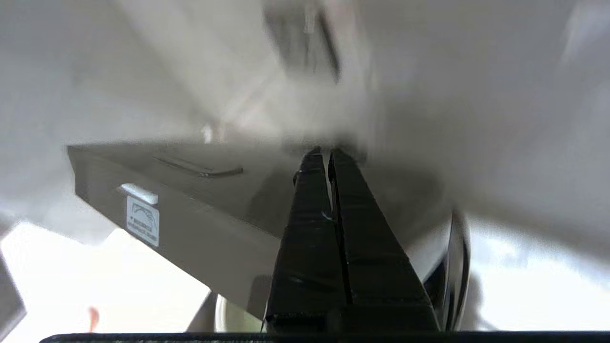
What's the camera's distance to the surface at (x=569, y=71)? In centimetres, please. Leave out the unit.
27.3
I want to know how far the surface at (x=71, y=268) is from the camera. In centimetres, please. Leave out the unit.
64.8
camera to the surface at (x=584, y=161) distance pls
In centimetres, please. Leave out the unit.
32.2
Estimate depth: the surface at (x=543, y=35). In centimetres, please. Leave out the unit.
26.1
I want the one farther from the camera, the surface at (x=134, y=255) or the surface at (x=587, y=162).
surface at (x=134, y=255)
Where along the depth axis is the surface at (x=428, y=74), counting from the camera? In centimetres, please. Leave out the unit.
33.5
